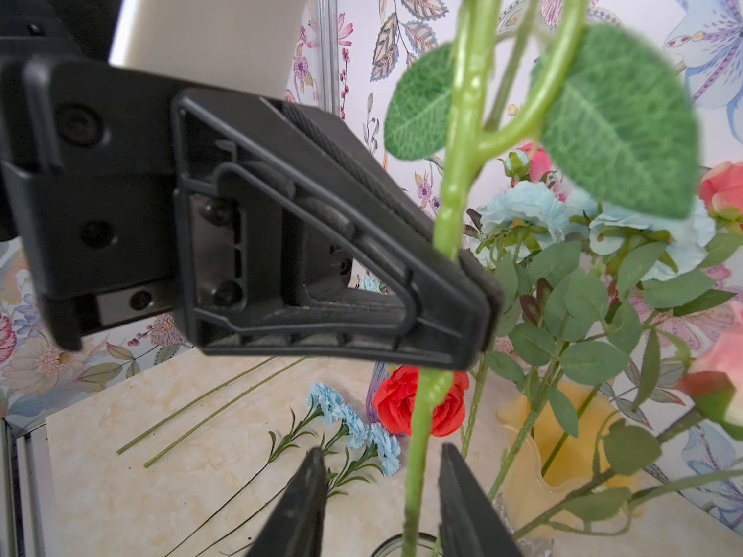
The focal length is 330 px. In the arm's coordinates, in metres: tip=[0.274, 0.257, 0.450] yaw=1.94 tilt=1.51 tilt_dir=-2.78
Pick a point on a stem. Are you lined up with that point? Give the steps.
Stem: pixel (569, 35)
Spot straight below the gripper: (383, 469)
Gap right in the image ~ 0.028 m
Gap up in the image ~ 0.012 m
Image right, in the arm's axes = (cos(yaw), sin(yaw)) = (cos(1.94), sin(1.94)) = (-0.361, 0.933)
Image up, in the arm's axes = (-sin(yaw), cos(yaw)) = (-0.933, -0.361)
Move = gap right * image right + gap up * image up = 0.028 * (-0.361, 0.933) + 0.012 * (-0.933, -0.361) = (-0.021, 0.022) m
Target = tip + move = (0.274, 0.257) + (-0.021, 0.022) = (0.253, 0.279) m
Distance to move = sqrt((-0.021)**2 + 0.022**2) = 0.030 m
Lined up (within 0.02 m)? 0.030 >= 0.02, so no
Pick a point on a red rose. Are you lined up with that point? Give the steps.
Red rose: pixel (393, 402)
Spot straight below the gripper: (383, 469)
Gap right in the image ~ 0.016 m
Gap up in the image ~ 0.140 m
Image right, in the arm's axes = (cos(yaw), sin(yaw)) = (cos(1.94), sin(1.94)) = (-0.361, 0.933)
Image up, in the arm's axes = (-sin(yaw), cos(yaw)) = (-0.933, -0.361)
Move = gap right * image right + gap up * image up = 0.016 * (-0.361, 0.933) + 0.140 * (-0.933, -0.361) = (-0.136, -0.036) m
Target = tip + move = (0.274, 0.257) + (-0.136, -0.036) = (0.138, 0.221) m
Distance to move = sqrt((-0.136)**2 + (-0.036)**2) = 0.141 m
Lined up (within 0.02 m)? 0.141 >= 0.02, so no
